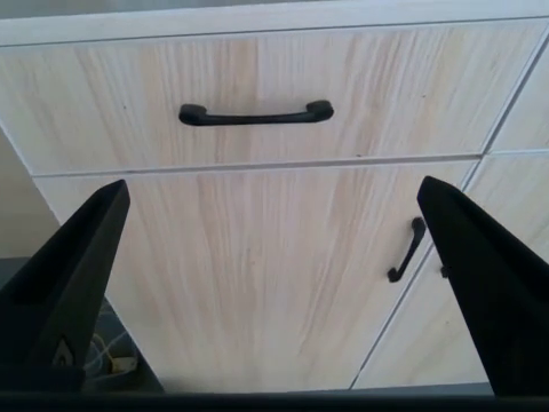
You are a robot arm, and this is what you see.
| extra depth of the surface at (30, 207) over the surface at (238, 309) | 44.6 cm |
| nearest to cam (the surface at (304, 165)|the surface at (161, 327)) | The surface at (304, 165) |
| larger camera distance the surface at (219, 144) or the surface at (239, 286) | The surface at (239, 286) |
